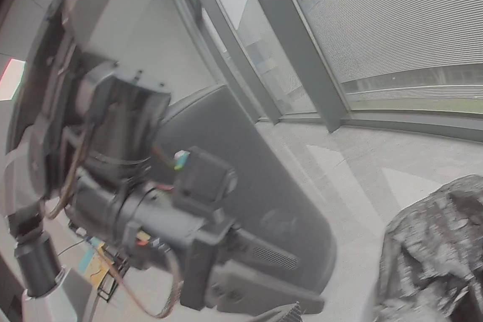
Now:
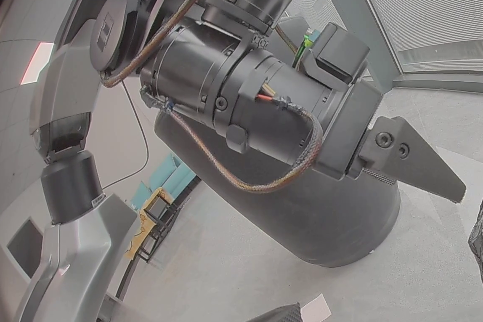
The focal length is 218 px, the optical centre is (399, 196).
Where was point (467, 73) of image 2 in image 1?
[408, 113]
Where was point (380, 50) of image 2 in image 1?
[328, 89]
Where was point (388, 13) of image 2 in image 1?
[333, 54]
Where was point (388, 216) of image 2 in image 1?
[323, 271]
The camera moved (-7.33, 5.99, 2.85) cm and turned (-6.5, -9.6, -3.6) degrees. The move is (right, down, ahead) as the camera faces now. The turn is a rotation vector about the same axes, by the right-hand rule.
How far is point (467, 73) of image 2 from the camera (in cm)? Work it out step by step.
Match in image 1: (408, 113)
Lens distortion: too large to triangulate
Depth by eye ≈ 83.0 cm
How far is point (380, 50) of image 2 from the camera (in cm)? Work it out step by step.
Match in image 1: (328, 89)
Lens distortion: too large to triangulate
Depth by eye ≈ 106.6 cm
